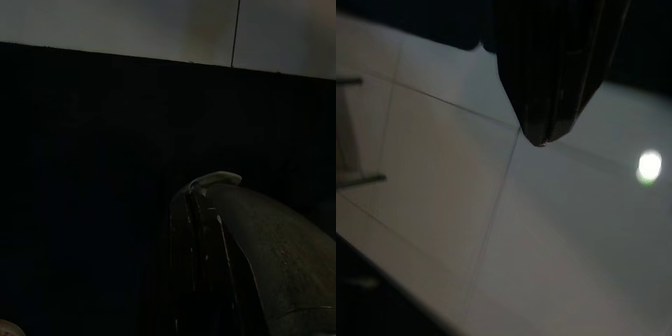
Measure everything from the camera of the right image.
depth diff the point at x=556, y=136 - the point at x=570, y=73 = 24 millimetres
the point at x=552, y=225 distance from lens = 844 millimetres
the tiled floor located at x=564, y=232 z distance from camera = 828 millimetres
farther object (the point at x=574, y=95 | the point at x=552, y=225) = the point at x=552, y=225
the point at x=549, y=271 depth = 862 millimetres
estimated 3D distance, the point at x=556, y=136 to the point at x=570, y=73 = 27 millimetres
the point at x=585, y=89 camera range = 74 millimetres
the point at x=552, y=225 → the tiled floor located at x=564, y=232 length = 40 millimetres
